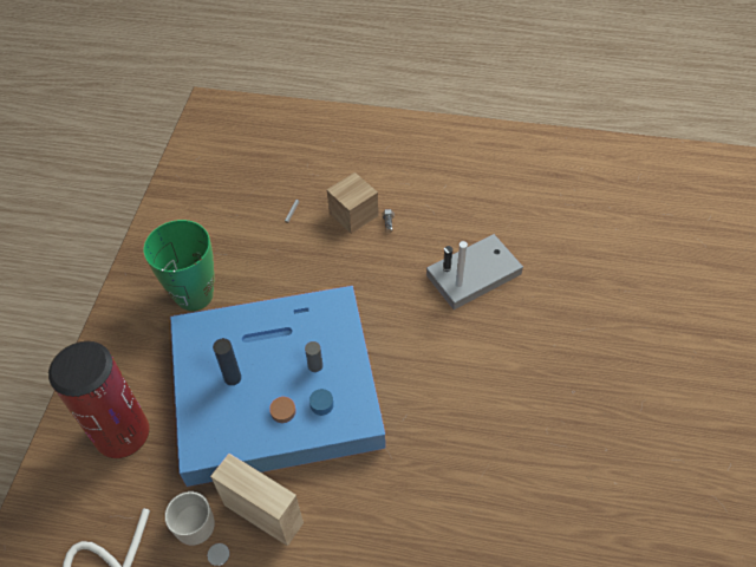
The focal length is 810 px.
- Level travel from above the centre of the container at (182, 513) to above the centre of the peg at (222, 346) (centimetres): 14
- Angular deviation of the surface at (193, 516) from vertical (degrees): 90
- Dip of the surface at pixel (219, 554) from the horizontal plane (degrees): 0
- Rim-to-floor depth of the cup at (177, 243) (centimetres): 9
